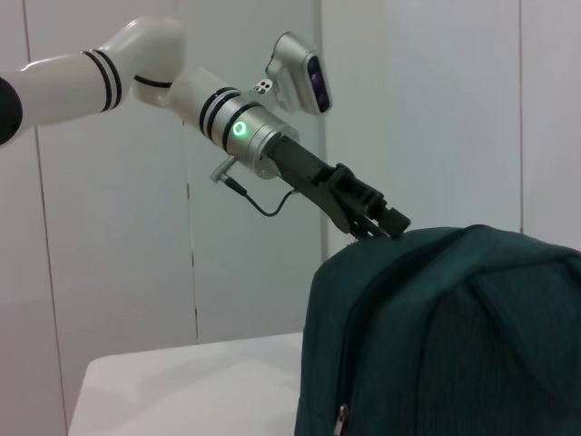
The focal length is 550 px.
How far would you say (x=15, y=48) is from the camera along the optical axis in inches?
51.85

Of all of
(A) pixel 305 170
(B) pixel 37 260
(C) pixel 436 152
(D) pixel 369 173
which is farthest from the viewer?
(B) pixel 37 260

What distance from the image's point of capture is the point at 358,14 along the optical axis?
1160 mm

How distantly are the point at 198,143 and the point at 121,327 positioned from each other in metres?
0.539

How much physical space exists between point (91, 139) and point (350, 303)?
3.929 feet

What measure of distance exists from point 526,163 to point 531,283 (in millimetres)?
445

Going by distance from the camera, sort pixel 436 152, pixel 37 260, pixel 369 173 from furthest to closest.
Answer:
pixel 37 260, pixel 369 173, pixel 436 152

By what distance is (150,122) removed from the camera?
4.598ft

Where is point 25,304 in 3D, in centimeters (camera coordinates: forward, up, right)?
(144.3, -22.1, -70.3)

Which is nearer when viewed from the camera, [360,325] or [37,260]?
[360,325]

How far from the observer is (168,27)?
0.583 metres

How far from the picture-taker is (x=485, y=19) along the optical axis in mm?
787

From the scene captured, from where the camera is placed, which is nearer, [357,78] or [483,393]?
[483,393]

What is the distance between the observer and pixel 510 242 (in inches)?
14.34

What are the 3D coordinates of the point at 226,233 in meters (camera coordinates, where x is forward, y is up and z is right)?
(1.473, -0.037, -0.188)

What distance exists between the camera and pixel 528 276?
1.121 ft

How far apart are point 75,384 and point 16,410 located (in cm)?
16.3

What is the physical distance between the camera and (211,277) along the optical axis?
149.4cm

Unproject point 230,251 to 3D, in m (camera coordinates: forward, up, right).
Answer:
(1.483, -0.084, -0.179)

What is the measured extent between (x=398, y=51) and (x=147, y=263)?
0.860m

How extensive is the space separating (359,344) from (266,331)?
3.912ft

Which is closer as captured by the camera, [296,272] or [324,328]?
[324,328]

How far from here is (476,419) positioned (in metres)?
0.331
